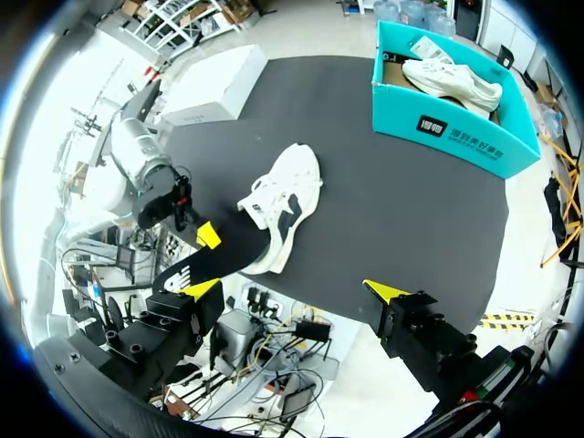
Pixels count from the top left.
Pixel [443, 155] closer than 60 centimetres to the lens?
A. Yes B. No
A.
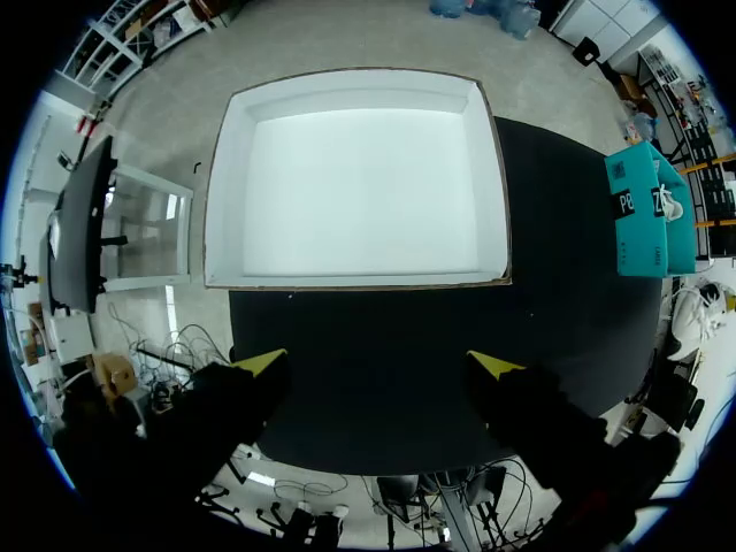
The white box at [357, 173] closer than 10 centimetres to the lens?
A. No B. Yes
A.
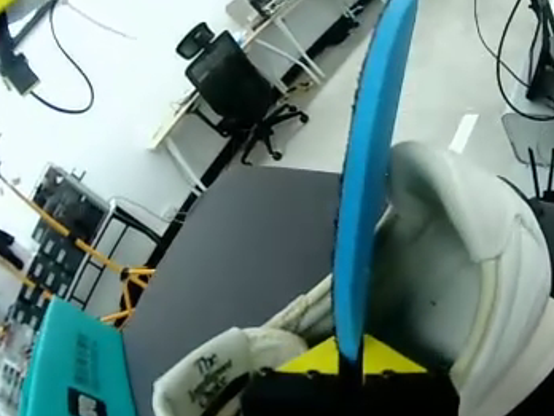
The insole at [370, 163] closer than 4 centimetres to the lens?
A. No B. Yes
A.
